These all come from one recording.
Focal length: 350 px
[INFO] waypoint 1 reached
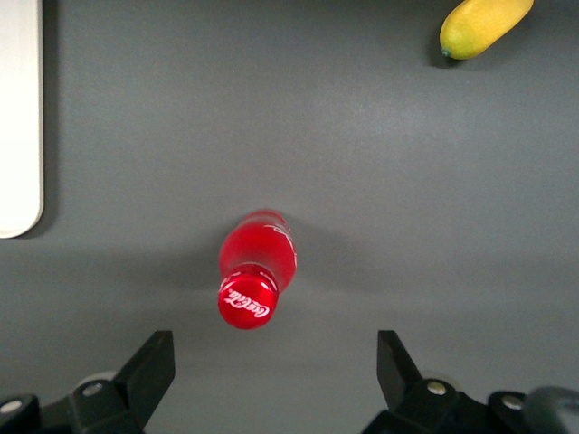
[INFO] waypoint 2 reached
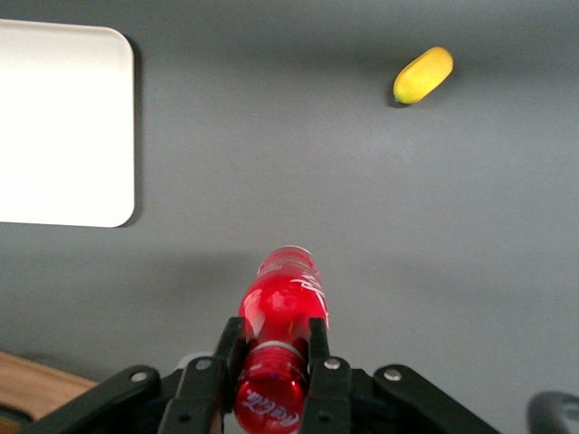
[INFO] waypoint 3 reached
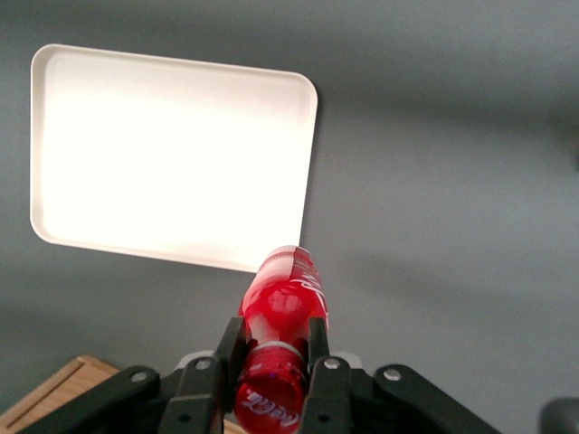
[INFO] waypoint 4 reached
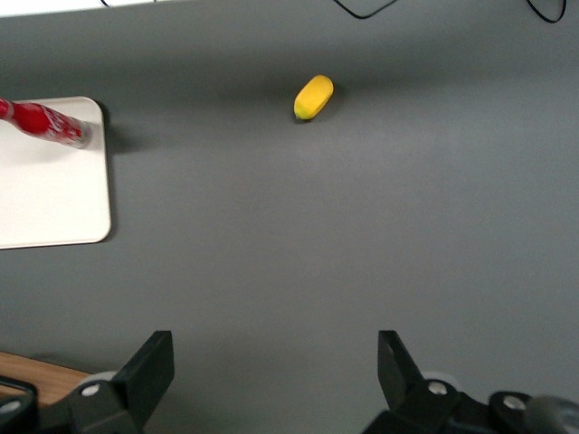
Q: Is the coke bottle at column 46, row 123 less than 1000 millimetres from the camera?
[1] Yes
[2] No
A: 1
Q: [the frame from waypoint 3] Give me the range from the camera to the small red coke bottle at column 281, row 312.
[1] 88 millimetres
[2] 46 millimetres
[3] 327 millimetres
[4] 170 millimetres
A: 4
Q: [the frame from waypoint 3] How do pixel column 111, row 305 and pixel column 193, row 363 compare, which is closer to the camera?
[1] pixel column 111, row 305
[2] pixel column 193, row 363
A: 2
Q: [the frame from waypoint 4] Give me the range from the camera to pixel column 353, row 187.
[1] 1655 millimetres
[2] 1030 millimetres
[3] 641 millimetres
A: 3
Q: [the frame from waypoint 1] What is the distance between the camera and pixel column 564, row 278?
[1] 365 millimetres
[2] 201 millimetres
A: 1
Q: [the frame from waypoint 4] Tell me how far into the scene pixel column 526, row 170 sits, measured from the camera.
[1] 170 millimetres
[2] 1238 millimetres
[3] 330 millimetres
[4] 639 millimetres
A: 4
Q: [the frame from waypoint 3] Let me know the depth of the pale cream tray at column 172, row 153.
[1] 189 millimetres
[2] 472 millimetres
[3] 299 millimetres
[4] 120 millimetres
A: 2
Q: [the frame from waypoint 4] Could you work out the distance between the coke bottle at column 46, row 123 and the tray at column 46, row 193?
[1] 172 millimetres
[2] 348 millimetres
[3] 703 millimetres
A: 1
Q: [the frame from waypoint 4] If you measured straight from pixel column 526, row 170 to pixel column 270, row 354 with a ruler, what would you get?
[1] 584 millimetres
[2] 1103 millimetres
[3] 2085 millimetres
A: 1
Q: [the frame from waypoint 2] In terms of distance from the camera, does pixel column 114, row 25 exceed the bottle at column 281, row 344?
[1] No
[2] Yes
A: 2
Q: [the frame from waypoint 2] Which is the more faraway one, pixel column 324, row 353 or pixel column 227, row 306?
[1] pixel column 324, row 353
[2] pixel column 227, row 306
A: 2
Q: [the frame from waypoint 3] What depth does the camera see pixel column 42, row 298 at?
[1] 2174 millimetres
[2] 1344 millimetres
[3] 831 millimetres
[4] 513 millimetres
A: 4
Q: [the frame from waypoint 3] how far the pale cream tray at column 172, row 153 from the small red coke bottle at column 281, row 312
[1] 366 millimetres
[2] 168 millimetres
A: 1
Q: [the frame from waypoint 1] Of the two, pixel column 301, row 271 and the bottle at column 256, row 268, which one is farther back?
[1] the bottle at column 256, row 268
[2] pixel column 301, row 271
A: 2
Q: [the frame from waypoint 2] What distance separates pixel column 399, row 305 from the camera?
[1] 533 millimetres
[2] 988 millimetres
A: 1
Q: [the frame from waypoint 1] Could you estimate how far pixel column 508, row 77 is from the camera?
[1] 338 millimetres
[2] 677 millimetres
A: 1
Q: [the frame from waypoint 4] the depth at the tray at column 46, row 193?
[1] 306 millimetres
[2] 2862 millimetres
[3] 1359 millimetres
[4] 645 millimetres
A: 4
